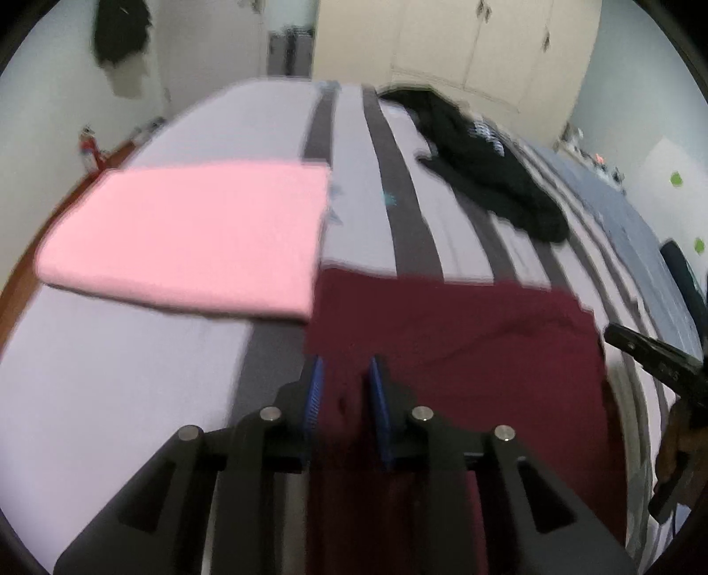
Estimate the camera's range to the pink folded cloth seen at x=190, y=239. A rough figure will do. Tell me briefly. The distance between the lens and the pink folded cloth seen at x=190, y=239 is 19 cm.
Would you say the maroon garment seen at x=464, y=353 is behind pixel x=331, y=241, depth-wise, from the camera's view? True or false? false
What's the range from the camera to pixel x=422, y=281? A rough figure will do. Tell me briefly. The distance between the lens and pixel x=422, y=281 is 19 cm.
